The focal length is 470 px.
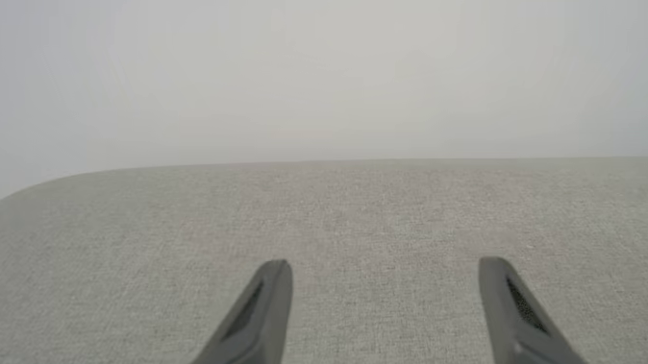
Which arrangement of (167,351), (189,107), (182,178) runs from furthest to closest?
(189,107)
(182,178)
(167,351)

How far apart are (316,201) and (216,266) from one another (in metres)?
0.098

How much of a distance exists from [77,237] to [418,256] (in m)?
0.253

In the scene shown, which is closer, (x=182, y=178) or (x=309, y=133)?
(x=182, y=178)

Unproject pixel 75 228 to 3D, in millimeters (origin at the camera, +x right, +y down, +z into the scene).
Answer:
(-188, 36, 391)

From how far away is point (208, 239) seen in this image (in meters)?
0.346

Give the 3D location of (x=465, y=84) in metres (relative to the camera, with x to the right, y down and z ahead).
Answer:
(0.182, -0.126, 0.590)

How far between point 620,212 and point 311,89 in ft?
1.281

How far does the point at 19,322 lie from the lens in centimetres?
29.8

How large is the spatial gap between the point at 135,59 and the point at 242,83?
0.126 metres

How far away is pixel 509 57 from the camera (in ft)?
1.872

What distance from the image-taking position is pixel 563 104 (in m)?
0.595

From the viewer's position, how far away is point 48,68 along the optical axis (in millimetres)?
611

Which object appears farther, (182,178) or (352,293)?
(182,178)

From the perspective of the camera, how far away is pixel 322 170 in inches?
17.14

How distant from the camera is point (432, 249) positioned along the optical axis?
305mm

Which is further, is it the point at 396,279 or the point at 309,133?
the point at 309,133

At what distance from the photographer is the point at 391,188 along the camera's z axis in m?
0.388

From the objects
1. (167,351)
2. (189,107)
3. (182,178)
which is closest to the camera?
(167,351)

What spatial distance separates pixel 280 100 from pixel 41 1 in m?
0.281

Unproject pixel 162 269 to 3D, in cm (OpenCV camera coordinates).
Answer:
(-10.2, 5.6, 32.2)

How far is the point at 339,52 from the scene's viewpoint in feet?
1.907

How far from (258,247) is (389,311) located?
0.110m
